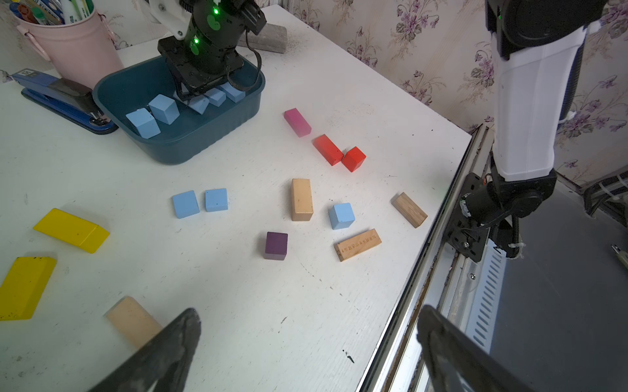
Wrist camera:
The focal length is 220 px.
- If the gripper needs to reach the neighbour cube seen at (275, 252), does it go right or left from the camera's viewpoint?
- Left
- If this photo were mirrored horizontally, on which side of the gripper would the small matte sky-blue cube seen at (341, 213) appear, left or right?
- Left
